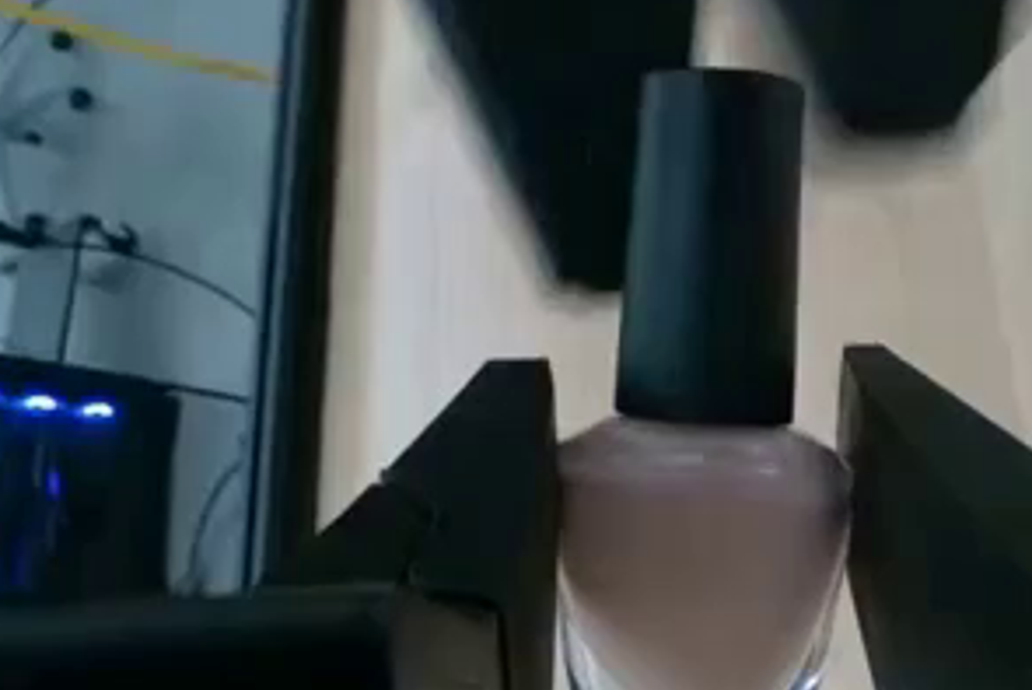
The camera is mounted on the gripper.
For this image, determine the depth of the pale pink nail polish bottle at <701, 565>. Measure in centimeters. The depth is 9.0 cm.
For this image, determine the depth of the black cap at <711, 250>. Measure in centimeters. The depth is 9.3 cm.
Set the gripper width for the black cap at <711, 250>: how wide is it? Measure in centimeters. I'd estimate 1.4 cm.
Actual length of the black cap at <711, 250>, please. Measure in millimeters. Roughly 29 mm at its longest.
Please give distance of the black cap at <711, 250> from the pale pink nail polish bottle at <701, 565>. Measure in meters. Just about 0.025 m.
